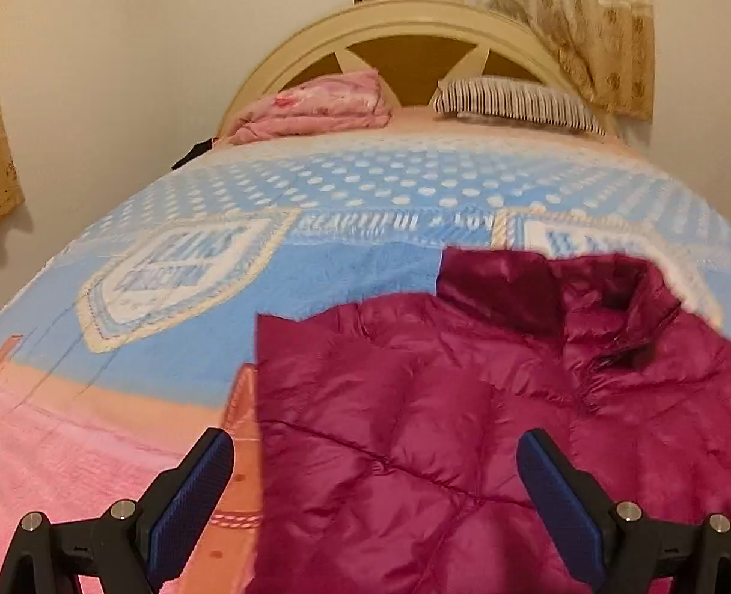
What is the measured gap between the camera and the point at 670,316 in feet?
0.669

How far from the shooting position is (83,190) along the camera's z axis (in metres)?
1.331

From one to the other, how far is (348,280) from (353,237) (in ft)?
0.332

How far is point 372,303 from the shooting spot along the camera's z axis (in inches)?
11.81

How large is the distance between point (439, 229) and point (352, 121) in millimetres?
838

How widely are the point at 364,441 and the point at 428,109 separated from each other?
148.9 cm

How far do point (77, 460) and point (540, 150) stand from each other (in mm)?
1108

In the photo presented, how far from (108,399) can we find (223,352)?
12.5 cm

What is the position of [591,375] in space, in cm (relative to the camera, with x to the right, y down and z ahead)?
(17.2, 5.6, 23.9)

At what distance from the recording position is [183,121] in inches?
66.49

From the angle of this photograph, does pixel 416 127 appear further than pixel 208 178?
Yes

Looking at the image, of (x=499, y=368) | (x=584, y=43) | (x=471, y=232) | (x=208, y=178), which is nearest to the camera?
(x=499, y=368)

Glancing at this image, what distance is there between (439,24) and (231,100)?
104.7 cm

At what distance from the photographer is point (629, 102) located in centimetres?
118.1

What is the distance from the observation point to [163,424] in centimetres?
24.9

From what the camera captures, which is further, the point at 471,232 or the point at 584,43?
the point at 584,43

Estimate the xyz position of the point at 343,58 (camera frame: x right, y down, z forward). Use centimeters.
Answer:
(-10.1, -106.1, 139.0)

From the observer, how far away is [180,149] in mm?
1785

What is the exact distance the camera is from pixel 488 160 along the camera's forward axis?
76.1 centimetres

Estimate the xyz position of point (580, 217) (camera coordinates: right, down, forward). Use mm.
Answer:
(333, -130, 500)

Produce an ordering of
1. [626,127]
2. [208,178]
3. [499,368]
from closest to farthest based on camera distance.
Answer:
[499,368], [208,178], [626,127]

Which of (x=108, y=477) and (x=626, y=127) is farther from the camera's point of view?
(x=626, y=127)

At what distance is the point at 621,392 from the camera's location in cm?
22.2
